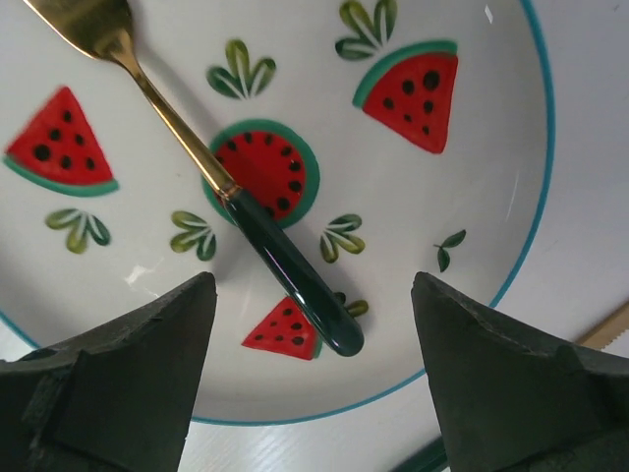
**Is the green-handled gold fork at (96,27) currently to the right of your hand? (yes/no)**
no

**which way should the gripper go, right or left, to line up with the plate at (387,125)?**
right

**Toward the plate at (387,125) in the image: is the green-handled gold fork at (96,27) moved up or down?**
down

